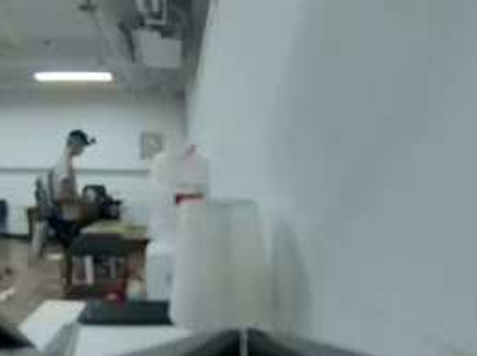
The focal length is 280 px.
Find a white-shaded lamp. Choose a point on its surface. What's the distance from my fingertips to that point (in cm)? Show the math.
Where the fingertips would meet: at (229, 329), depth ≈ 10.7 cm
White-shaded lamp: at (221, 256), depth ≈ 35.0 cm
Forward = object depth − fingertip depth = 35.0 − 10.7 = 24.3 cm
Right of the fingertips ≈ -2.4 cm
Down from the fingertips ≈ 2.1 cm
Total distance = √(forward² + right² + down²) = √(24.3² + (-2.4)² + 2.1²) = 24.5 cm
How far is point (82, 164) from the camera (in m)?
5.040
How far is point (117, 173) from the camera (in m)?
5.238
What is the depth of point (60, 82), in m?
4.601
